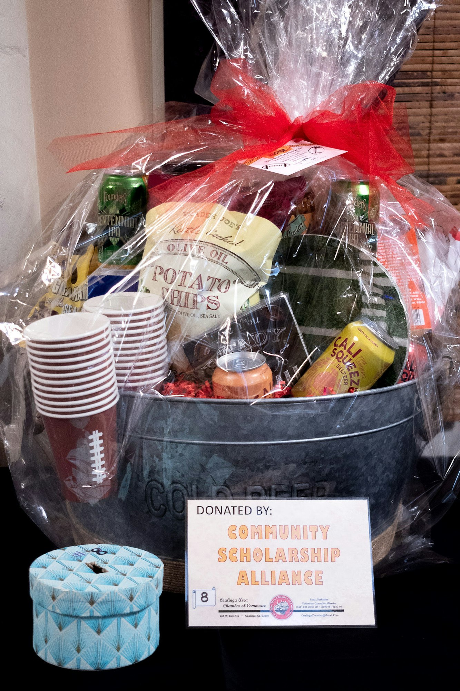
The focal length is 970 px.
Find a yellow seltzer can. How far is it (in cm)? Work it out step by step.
Pixel: (349, 360)
Endpoints: (296, 396), (389, 335)
Size in the image = sqrt((389 - 296)^2 + (396 - 335)^2) = 111 px
Actual size: about 12.0 cm
Distance = focal length * actual size / size in the image = 970 * 12.0 / 111 = 104.9 cm
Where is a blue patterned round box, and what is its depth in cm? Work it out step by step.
Pixel: (95, 605)
Endpoints: (35, 620), (160, 590)
Size in the image = sqrt((160 - 35)^2 + (620 - 590)^2) = 129 px
Actual size: about 12.6 cm
Distance = focal length * actual size / size in the image = 970 * 12.6 / 129 = 94.7 cm
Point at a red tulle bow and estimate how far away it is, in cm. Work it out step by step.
Pixel: (268, 132)
Endpoints: (52, 143), (406, 132)
Size in the image = sqrt((406 - 52)^2 + (143 - 132)^2) = 354 px
Actual size: about 43.0 cm
Distance = focal length * actual size / size in the image = 970 * 43.0 / 354 = 117.8 cm
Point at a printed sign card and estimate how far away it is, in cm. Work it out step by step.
Pixel: (279, 563)
Endpoints: (188, 560), (371, 566)
Size in the image = sqrt((371 - 188)^2 + (566 - 560)^2) = 183 px
Actual size: about 18.7 cm
Distance = focal length * actual size / size in the image = 970 * 18.7 / 183 = 99.1 cm
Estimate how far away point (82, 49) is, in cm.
141.7
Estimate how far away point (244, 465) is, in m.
1.007
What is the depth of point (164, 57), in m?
1.402
